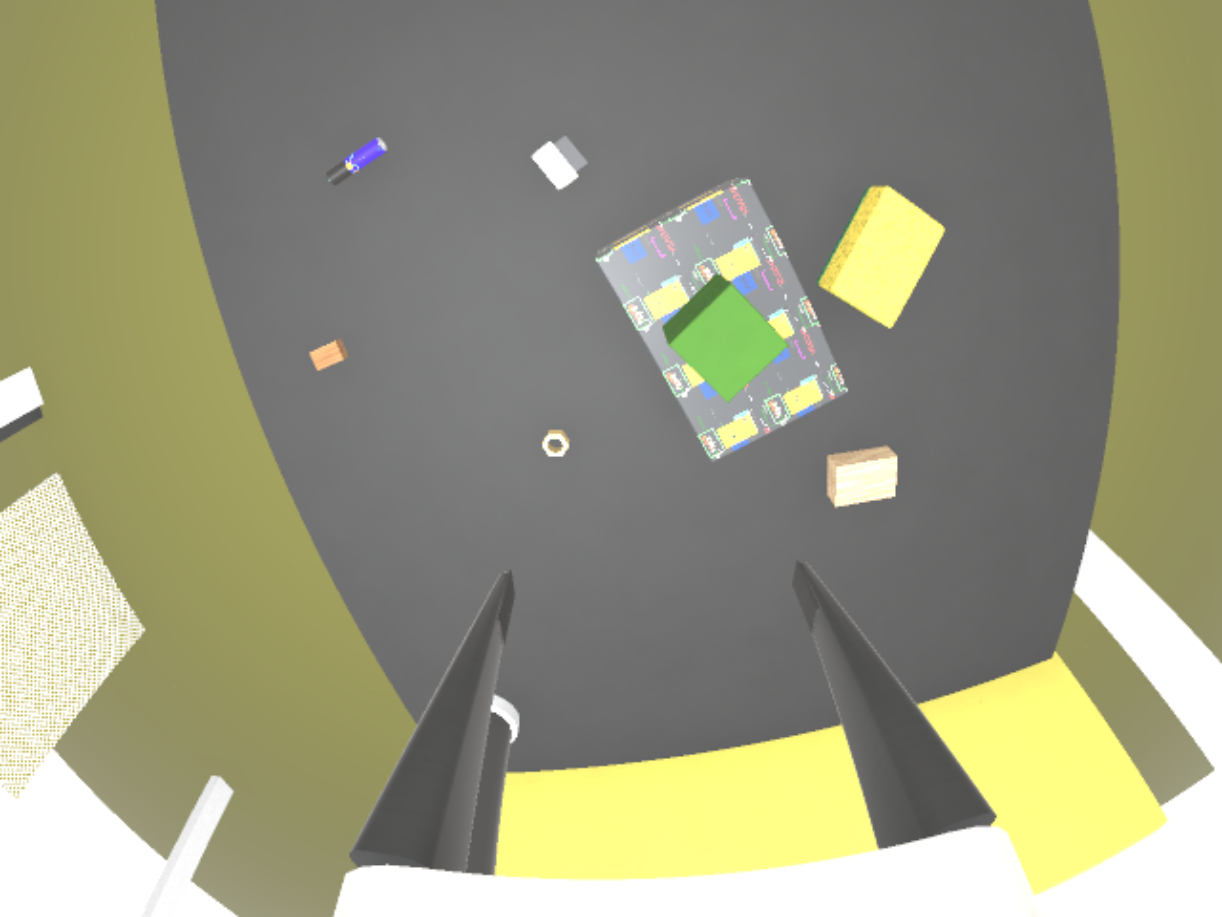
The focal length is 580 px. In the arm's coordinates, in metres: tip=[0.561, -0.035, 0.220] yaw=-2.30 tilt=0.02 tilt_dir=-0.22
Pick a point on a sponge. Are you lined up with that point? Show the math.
Sponge: pixel (881, 255)
Where the gripper would land: (634, 347)
Error right in the image ~ 0.182 m
Error up in the image ~ 0.082 m
Image right, in the arm's axes = (cos(yaw), sin(yaw)) = (cos(-2.30), sin(-2.30)) = (-0.666, -0.746)
Image up, in the arm's axes = (-sin(yaw), cos(yaw)) = (0.746, -0.666)
Move = error right * image right + error up * image up = 0.182 * (-0.666, -0.746) + 0.082 * (0.746, -0.666) = (-0.060, -0.190) m
New position = tip + move = (0.561, -0.035) + (-0.060, -0.190) = (0.501, -0.225) m
Distance to move = sqrt((-0.060)**2 + (-0.190)**2) = 0.199 m
Lined up (within 0.02 m)? 0.199 >= 0.02, so no
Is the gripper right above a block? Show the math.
Block: pixel (722, 337)
Where the gripper would land: (634, 347)
Error right in the image ~ 0.047 m
Error up in the image ~ 0.038 m
Image right, in the arm's axes = (cos(yaw), sin(yaw)) = (cos(-2.30), sin(-2.30)) = (-0.666, -0.746)
Image up, in the arm's axes = (-sin(yaw), cos(yaw)) = (0.746, -0.666)
Move = error right * image right + error up * image up = 0.047 * (-0.666, -0.746) + 0.038 * (0.746, -0.666) = (-0.003, -0.060) m
New position = tip + move = (0.561, -0.035) + (-0.003, -0.060) = (0.558, -0.095) m
Distance to move = sqrt((-0.003)**2 + (-0.060)**2) = 0.060 m
Lined up (within 0.02 m)? 0.060 >= 0.02, so no
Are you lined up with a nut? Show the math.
Nut: pixel (556, 449)
Where the gripper would land: (634, 347)
Error right in the image ~ -0.066 m
Error up in the image ~ -0.084 m
Image right, in the arm's axes = (cos(yaw), sin(yaw)) = (cos(-2.30), sin(-2.30)) = (-0.666, -0.746)
Image up, in the arm's axes = (-sin(yaw), cos(yaw)) = (0.746, -0.666)
Move = error right * image right + error up * image up = -0.066 * (-0.666, -0.746) + (-0.084) * (0.746, -0.666) = (-0.019, 0.105) m
New position = tip + move = (0.561, -0.035) + (-0.019, 0.105) = (0.542, 0.070) m
Distance to move = sqrt((-0.019)**2 + 0.105**2) = 0.107 m
Lined up (within 0.02 m)? 0.107 >= 0.02, so no
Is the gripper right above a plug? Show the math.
Plug: pixel (560, 161)
Where the gripper would land: (634, 347)
Error right in the image ~ -0.050 m
Error up in the image ~ 0.146 m
Image right, in the arm's axes = (cos(yaw), sin(yaw)) = (cos(-2.30), sin(-2.30)) = (-0.666, -0.746)
Image up, in the arm's axes = (-sin(yaw), cos(yaw)) = (0.746, -0.666)
Move = error right * image right + error up * image up = -0.050 * (-0.666, -0.746) + 0.146 * (0.746, -0.666) = (0.142, -0.060) m
New position = tip + move = (0.561, -0.035) + (0.142, -0.060) = (0.703, -0.095) m
Distance to move = sqrt(0.142**2 + (-0.060)**2) = 0.154 m
Lined up (within 0.02 m)? 0.154 >= 0.02, so no
